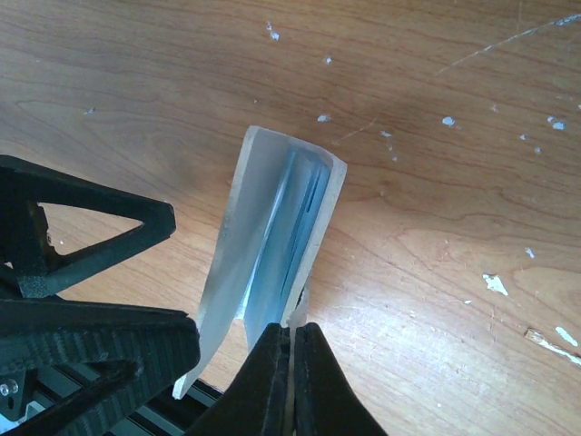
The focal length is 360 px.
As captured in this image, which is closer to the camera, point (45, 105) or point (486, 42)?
point (486, 42)

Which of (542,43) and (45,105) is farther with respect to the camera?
(45,105)

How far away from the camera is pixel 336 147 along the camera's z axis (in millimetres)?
175

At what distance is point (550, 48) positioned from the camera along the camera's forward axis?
0.460 ft

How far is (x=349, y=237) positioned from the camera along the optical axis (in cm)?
17.8

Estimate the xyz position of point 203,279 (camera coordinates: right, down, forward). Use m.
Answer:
(-0.051, 0.037, 0.211)

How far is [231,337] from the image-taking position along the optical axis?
208mm

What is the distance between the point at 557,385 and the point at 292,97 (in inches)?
7.04

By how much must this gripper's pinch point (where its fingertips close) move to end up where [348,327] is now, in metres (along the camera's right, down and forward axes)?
(0.028, 0.025, 0.088)

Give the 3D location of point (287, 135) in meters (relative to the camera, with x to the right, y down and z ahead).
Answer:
(-0.001, -0.037, 0.165)

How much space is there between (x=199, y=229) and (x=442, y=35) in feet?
0.515

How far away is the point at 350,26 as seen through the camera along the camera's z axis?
0.165 metres

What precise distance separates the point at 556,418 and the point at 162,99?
25.3cm

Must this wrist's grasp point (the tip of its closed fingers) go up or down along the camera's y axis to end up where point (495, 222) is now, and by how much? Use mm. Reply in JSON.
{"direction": "up", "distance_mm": 30}

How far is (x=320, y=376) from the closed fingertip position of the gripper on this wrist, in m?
0.032

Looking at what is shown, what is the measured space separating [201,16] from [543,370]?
0.790 ft

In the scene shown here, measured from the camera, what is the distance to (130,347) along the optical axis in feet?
0.286

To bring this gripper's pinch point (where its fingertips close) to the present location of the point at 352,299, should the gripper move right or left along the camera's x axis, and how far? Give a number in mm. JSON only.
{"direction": "right", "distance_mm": 30}

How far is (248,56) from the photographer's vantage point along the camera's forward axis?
7.28 inches

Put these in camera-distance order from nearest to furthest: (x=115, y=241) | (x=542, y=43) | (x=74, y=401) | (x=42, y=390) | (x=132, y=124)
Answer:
(x=74, y=401), (x=542, y=43), (x=115, y=241), (x=132, y=124), (x=42, y=390)

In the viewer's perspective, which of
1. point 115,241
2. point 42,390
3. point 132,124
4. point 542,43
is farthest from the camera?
point 42,390

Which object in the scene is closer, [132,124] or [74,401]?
[74,401]

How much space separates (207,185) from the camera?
20.2cm

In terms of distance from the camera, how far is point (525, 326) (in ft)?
0.510

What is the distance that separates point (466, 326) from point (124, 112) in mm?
222

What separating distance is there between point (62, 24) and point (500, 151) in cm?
26.5

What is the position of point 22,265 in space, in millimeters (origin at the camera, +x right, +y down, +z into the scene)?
(-118, 22, 155)
